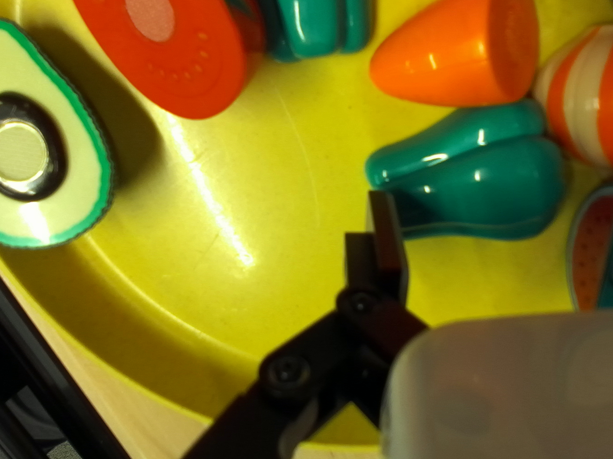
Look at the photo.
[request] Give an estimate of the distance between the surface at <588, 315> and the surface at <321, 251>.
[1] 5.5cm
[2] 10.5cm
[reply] 2
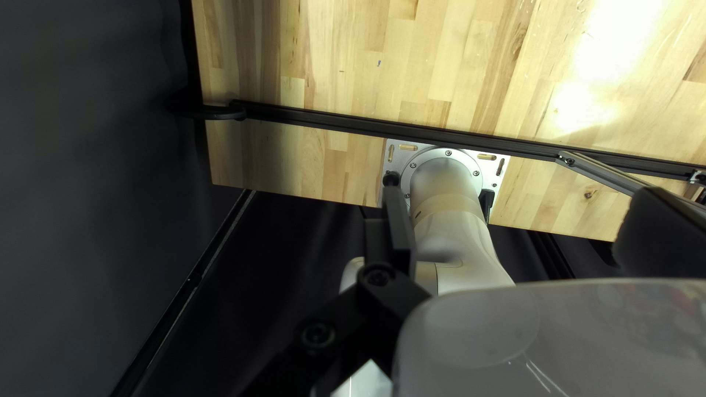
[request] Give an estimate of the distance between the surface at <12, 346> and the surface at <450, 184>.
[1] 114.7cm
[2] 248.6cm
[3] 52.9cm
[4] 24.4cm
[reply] 3
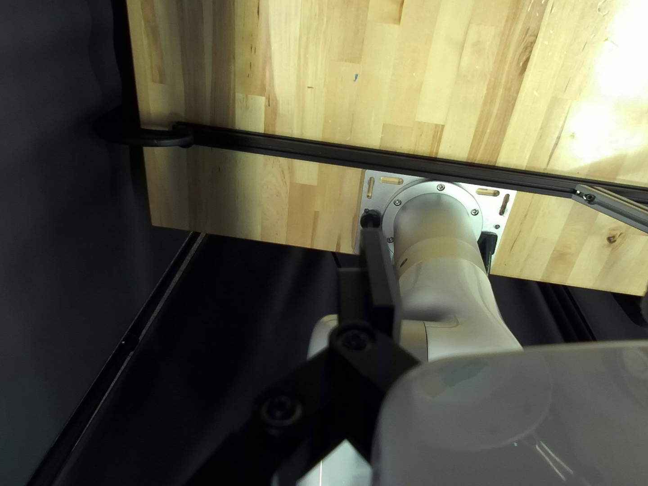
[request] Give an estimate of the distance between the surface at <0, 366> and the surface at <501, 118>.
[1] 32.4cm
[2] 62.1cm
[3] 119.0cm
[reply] 2
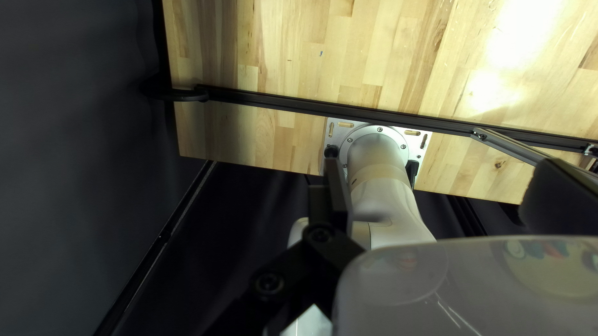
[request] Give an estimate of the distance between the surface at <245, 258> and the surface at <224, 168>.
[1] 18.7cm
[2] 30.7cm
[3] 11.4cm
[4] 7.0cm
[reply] 2
